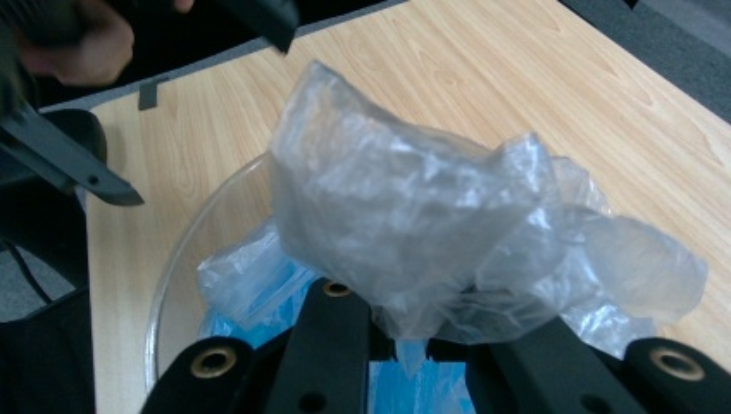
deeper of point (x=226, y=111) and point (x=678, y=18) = point (x=678, y=18)
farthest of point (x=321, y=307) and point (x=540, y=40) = point (x=540, y=40)
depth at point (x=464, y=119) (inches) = 15
